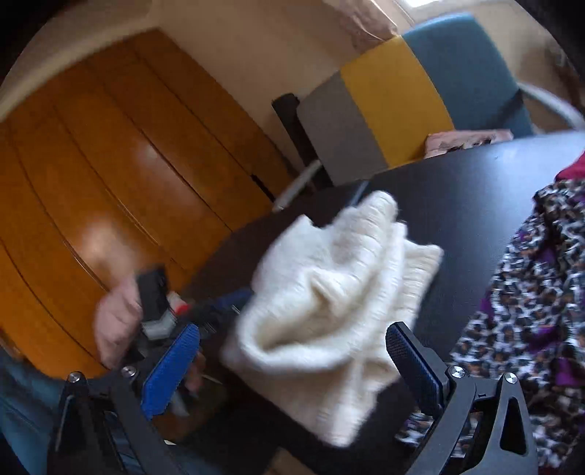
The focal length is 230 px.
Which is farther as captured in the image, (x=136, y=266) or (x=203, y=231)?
(x=203, y=231)

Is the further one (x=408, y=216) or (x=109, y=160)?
(x=109, y=160)

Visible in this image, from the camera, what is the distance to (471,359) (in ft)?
0.416

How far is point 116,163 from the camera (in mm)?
1089

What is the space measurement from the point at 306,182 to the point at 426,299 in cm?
131.5

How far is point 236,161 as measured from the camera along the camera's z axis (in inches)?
65.03

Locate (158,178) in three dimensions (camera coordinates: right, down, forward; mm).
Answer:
(-896, -528, 1289)

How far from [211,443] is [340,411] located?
203 millimetres

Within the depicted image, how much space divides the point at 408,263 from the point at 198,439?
0.383m

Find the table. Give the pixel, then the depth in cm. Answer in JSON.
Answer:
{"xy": [457, 190], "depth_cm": 27.4}

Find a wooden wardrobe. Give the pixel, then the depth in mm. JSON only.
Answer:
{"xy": [110, 164], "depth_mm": 1060}

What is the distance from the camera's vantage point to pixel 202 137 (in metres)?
1.474

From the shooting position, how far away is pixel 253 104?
1.552 meters

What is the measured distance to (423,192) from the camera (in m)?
0.333

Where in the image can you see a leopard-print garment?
(530, 292)

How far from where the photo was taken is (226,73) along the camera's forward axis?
1384mm

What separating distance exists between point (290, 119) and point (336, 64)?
503mm

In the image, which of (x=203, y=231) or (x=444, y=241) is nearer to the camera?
(x=444, y=241)

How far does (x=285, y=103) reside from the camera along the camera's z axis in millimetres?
1300

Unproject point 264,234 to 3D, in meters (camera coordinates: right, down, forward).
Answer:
(-0.083, -0.073, 0.725)
